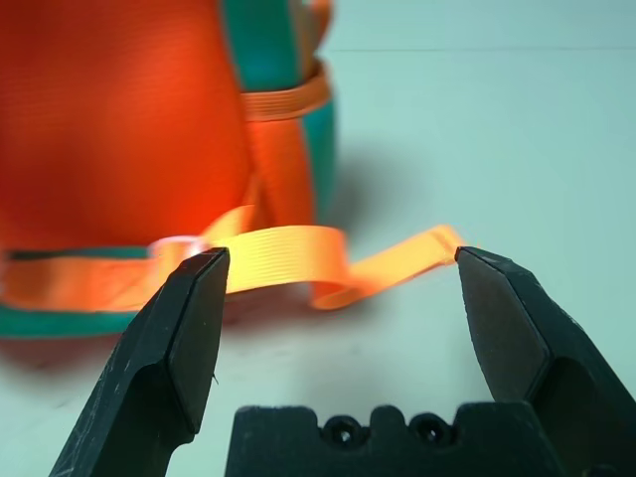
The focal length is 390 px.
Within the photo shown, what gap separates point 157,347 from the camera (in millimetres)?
78

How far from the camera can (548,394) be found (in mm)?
79

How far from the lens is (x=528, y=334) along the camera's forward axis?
0.082 metres

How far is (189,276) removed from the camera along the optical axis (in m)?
0.099

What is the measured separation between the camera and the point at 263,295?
0.230 m

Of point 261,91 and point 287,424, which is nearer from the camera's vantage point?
point 287,424

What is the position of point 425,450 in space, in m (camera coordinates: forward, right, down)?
(0.057, 0.017, 0.031)

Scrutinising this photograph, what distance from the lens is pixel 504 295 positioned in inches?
3.70

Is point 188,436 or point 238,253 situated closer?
point 188,436

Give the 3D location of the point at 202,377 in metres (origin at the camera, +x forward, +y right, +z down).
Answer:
(0.096, -0.027, 0.034)

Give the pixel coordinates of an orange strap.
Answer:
(328, 263)

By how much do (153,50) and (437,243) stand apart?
7.10 inches

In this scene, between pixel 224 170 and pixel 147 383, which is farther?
pixel 224 170

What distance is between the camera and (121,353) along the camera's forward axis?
78 mm

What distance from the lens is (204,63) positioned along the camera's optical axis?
0.527 feet

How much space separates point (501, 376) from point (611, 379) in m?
0.027

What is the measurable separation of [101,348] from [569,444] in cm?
21.5

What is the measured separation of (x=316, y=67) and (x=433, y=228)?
0.422 feet
